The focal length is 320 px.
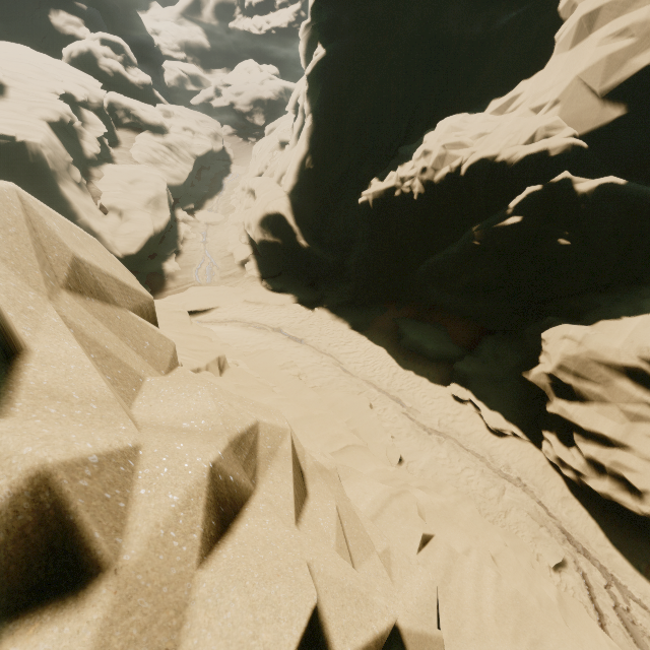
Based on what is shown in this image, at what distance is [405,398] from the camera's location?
53.6ft

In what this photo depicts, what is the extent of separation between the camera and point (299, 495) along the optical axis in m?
1.82

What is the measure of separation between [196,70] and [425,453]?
81.3m

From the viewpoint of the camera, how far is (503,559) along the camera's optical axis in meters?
6.41

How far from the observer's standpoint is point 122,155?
29.7m

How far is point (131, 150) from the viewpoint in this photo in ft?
101

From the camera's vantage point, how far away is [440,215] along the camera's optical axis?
52.3ft

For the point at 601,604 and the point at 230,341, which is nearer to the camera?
the point at 601,604

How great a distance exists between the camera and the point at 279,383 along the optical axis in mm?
14227

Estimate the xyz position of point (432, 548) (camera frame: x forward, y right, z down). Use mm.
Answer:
(4477, 1476, 3085)

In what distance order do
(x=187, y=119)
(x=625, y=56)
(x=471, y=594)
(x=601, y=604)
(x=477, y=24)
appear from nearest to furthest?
(x=471, y=594), (x=601, y=604), (x=625, y=56), (x=477, y=24), (x=187, y=119)

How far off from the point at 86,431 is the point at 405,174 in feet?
57.9

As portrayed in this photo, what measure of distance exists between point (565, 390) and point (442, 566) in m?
10.3

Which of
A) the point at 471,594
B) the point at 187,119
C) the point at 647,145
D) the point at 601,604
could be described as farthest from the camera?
the point at 187,119

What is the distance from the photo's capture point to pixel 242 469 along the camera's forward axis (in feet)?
4.68

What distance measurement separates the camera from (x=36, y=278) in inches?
49.6

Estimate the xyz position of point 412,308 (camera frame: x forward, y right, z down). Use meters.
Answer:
(21.20, 5.73, -1.09)

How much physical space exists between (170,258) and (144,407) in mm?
27518

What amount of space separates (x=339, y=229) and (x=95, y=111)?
26.6 metres

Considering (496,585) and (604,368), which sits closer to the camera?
(496,585)

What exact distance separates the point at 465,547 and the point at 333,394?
364 inches

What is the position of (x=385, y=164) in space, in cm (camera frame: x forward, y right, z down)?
(1922, 357, -952)

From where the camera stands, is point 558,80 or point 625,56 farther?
point 558,80
